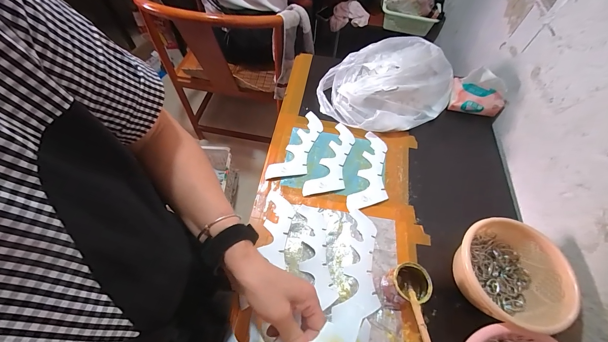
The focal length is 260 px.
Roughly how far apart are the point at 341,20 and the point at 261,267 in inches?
54.65

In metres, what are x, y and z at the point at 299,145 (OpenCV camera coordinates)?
(-0.010, -0.062, 0.635)

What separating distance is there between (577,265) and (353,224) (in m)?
0.383

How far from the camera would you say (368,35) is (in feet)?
4.412

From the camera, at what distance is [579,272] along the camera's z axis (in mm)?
441

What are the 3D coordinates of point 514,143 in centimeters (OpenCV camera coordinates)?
(51.7, -6.8, 63.6)

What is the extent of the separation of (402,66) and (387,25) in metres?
0.825

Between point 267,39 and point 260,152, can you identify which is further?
point 260,152

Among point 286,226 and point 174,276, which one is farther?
point 286,226

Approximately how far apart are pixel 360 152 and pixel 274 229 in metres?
0.279

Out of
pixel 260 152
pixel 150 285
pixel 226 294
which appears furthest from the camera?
pixel 260 152

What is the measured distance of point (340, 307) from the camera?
1.543 feet

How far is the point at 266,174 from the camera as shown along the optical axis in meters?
0.588

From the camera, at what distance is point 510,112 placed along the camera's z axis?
65.8 cm

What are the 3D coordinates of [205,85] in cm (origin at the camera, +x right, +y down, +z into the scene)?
(-43.9, -38.2, 115.3)

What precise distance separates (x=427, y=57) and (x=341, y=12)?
843 millimetres

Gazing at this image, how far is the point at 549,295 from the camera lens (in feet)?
1.428

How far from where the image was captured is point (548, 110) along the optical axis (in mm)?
550

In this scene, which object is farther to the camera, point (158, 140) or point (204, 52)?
point (204, 52)

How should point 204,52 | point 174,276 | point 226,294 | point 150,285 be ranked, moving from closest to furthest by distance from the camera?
point 150,285 → point 174,276 → point 226,294 → point 204,52

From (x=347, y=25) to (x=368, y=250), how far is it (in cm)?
122.9

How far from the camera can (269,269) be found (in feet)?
0.914

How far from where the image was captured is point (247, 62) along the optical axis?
1.131 meters
